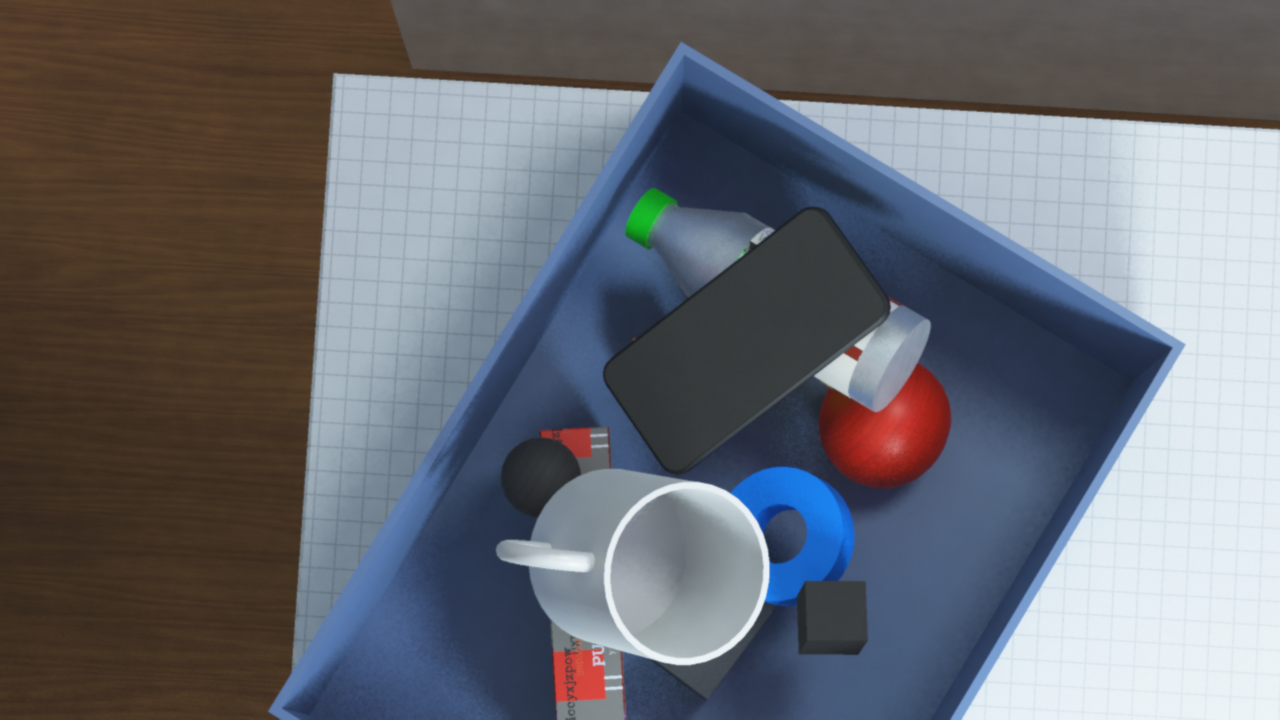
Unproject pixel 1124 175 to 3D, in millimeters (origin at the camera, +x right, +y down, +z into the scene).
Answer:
(268, -102, 2189)

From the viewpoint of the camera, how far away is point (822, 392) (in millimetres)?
2173

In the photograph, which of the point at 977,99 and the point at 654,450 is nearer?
the point at 654,450

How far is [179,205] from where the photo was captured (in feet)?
9.684

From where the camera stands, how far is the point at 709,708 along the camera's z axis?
215.4 centimetres

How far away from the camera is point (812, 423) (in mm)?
2171

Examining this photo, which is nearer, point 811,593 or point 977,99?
point 811,593

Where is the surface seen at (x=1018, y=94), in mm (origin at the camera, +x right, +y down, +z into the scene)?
(279, -196, 2917)

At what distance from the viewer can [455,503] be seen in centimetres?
216.6

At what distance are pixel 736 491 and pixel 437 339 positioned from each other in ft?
0.656

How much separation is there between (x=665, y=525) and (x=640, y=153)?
0.203 meters

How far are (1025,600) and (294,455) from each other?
3.418ft

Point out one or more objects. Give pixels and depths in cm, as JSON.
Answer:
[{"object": "phone", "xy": [746, 340], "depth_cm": 203.8}, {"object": "ball", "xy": [537, 473], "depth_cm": 202.8}]

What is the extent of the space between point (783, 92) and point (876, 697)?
89.3 cm

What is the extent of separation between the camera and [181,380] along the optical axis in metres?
2.937

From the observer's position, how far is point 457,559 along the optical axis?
216.3 centimetres

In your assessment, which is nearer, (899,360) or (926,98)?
(899,360)

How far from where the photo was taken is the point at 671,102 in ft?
6.911
